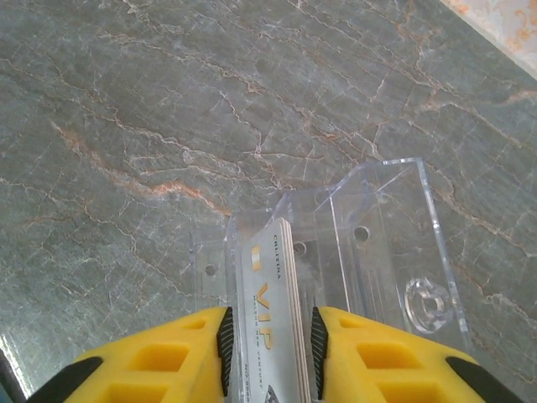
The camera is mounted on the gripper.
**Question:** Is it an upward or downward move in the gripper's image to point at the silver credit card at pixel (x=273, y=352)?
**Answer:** down

